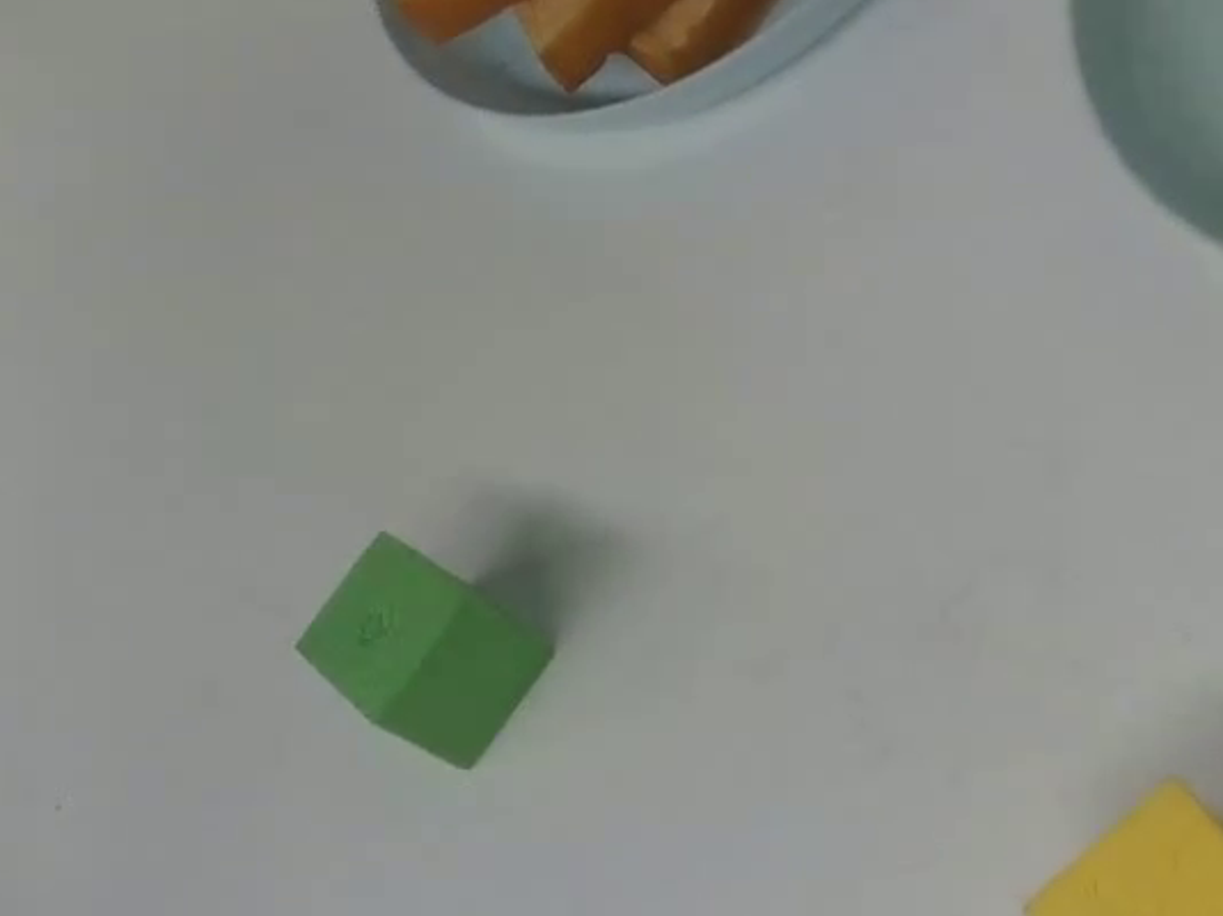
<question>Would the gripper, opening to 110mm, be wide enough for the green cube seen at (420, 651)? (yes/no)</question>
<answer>yes</answer>
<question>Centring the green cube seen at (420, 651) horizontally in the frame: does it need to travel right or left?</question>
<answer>right</answer>
